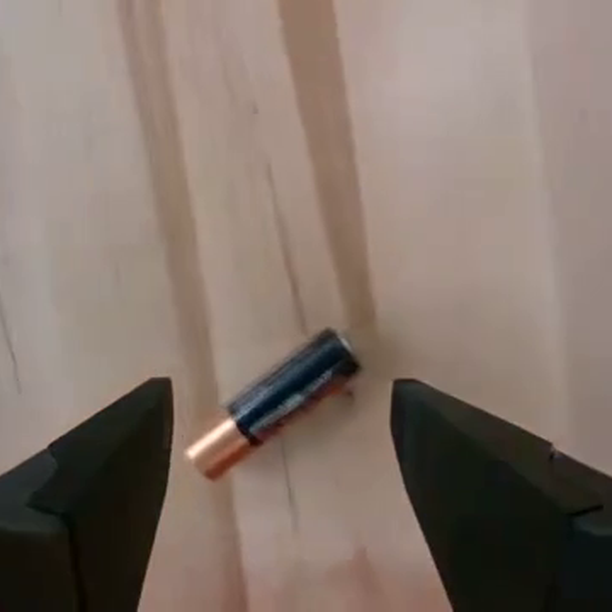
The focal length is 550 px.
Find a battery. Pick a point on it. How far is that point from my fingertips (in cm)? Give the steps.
Where the fingertips would meet: pixel (291, 407), depth ~ 11.0 cm
Battery: pixel (313, 373), depth ~ 13.7 cm
Forward = object depth - fingertip depth = 13.7 - 11.0 = 2.7 cm
Right of the fingertips ~ 0.8 cm
Down from the fingertips ~ -0.4 cm
Total distance = sqrt(forward**2 + right**2 + down**2) = sqrt(2.7**2 + 0.8**2 + (-0.4)**2) = 2.8 cm
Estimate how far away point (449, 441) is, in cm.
8.2
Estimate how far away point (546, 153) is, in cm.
13.2
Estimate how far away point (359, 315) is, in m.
0.144
